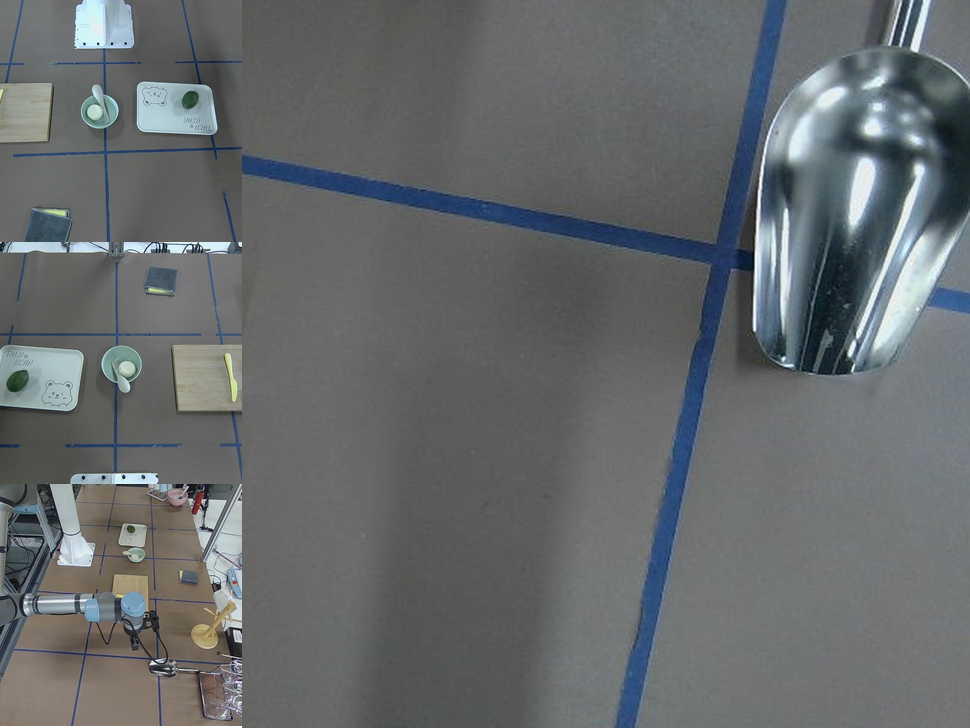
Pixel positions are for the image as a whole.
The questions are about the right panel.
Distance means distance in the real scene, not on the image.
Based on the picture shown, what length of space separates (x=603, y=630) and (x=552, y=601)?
0.097ft

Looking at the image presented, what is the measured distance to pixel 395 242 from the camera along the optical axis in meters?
0.364

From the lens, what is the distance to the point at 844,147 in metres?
0.329

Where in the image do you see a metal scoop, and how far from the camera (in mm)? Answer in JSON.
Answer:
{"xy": [867, 213], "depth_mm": 330}

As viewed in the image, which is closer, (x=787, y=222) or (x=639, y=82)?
(x=787, y=222)

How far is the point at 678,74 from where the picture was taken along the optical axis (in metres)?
0.364

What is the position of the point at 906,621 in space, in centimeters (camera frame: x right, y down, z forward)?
(14.7, 12.6, 35.3)

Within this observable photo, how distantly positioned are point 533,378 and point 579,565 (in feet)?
0.321

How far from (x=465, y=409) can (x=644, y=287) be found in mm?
112

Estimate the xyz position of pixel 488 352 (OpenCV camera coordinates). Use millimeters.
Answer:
(-61, -6, 361)

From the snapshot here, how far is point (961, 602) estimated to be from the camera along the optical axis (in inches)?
13.89

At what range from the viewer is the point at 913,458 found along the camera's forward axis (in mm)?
355

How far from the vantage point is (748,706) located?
0.353 meters

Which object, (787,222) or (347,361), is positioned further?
(347,361)

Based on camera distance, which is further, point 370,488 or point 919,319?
point 370,488

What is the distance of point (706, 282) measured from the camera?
360 millimetres

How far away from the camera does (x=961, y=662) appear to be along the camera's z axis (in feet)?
1.155

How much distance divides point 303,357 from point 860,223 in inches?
11.26
